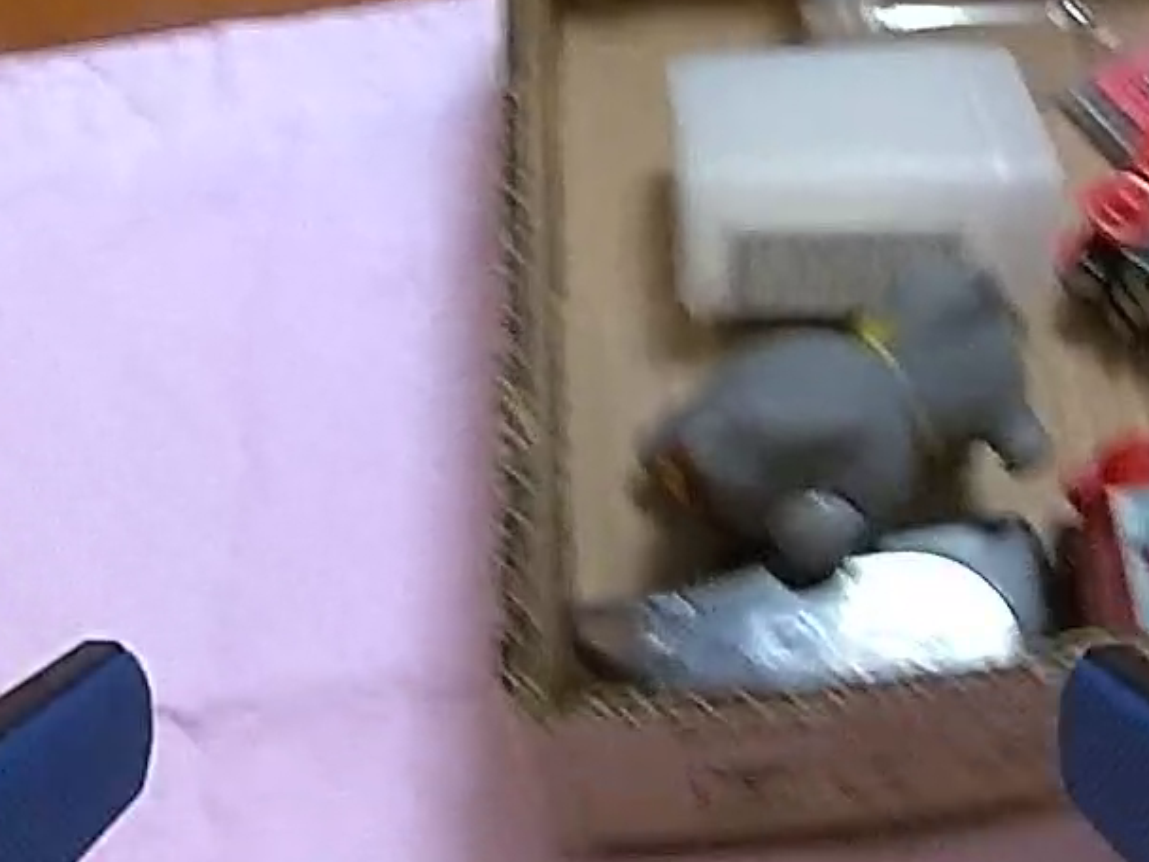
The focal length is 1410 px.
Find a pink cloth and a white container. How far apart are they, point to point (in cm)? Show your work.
Pink cloth: at (123, 337), depth ≈ 35.3 cm
White container: at (826, 167), depth ≈ 29.5 cm
Offset in the image plane ≈ 17.6 cm
Depth offset = 35.3 − 29.5 = 5.8 cm
Total distance = √(offset in the image plane² + depth offset²) = √(17.6² + 5.8²) = 18.5 cm
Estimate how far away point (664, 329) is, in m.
0.330
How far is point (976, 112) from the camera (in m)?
0.304
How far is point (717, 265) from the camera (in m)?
0.300
